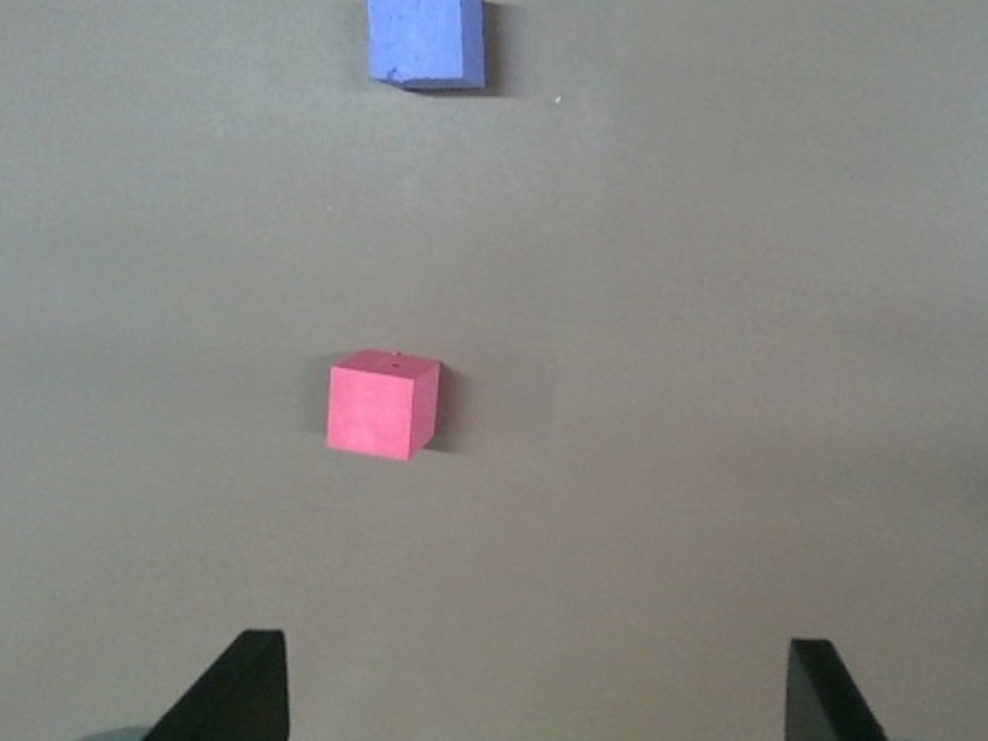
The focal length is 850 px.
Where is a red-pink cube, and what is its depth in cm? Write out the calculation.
Pixel: (382, 400)
Opposite edges: (328, 399), (435, 409)
Apparent size = √((435 − 328)² + (409 − 399)²) = 107 px
True size ≈ 7.5 cm
Distance from the camera = focal length × true size ÷ apparent size = 850 × 7.5 ÷ 107 = 59.6 cm
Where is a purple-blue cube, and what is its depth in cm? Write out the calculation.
Pixel: (426, 20)
Opposite edges: (371, 33), (483, 33)
Apparent size = 483 − 371 = 112 px
True size ≈ 7.1 cm
Distance from the camera = focal length × true size ÷ apparent size = 850 × 7.1 ÷ 112 = 53.9 cm
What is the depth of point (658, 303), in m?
0.604
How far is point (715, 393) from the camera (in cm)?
61.2
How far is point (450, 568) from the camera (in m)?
0.666
